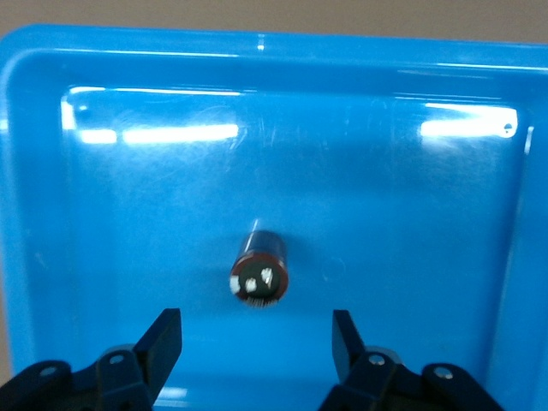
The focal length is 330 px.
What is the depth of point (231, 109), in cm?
20.0
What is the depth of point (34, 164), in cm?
19.2
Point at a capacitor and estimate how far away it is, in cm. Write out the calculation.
Position in the image: (259, 269)
Endpoints: (238, 257), (289, 282)
Size in pixels = sqrt((289 - 238)^2 + (282 - 257)^2) = 57 px
Real size: about 2.9 cm
Depth = focal length * real size / size in pixels = 330 * 2.9 / 57 = 16.8 cm
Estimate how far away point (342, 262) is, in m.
0.216
